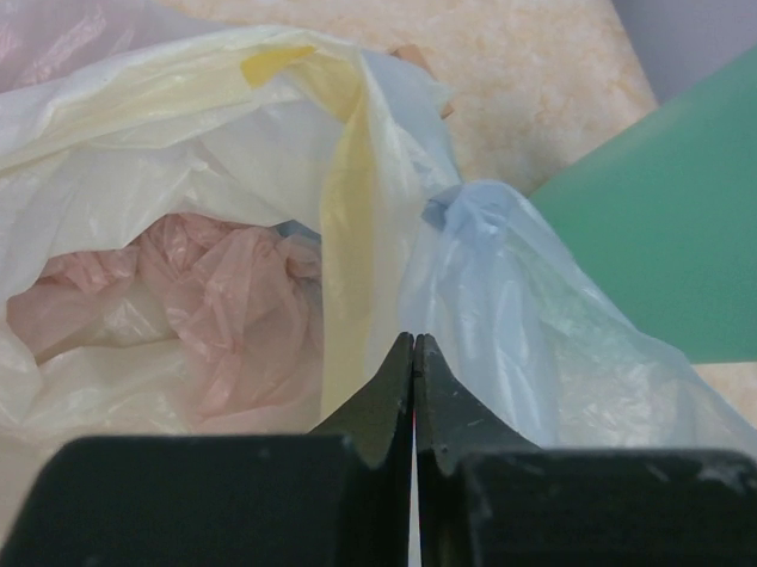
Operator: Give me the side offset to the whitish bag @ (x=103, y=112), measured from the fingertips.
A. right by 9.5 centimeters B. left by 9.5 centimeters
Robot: B.
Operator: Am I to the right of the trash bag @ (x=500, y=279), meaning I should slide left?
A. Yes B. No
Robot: B.
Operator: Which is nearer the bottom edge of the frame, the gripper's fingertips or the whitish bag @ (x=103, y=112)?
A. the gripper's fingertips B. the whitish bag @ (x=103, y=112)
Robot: A.
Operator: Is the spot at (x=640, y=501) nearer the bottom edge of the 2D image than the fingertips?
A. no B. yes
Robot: B.
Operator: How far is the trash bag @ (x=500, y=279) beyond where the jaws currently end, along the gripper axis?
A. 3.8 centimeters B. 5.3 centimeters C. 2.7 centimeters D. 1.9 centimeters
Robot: B.
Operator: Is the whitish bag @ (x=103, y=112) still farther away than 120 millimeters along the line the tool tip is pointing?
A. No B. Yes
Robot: A.
